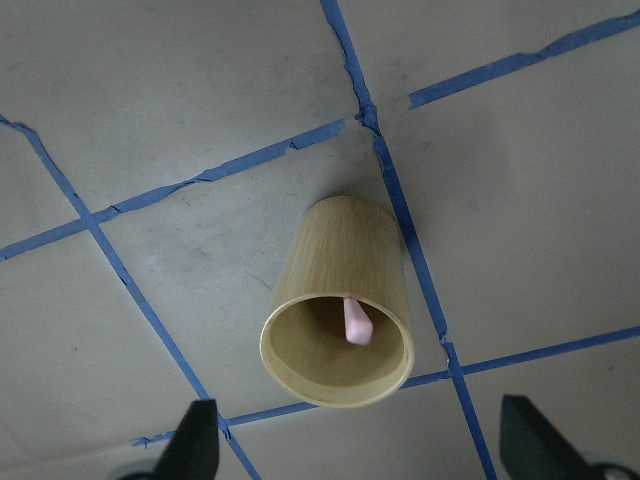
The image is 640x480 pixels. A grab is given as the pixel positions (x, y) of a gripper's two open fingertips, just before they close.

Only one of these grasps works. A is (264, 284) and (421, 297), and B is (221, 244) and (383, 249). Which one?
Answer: A

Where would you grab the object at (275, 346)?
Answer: [[268, 279], [422, 308]]

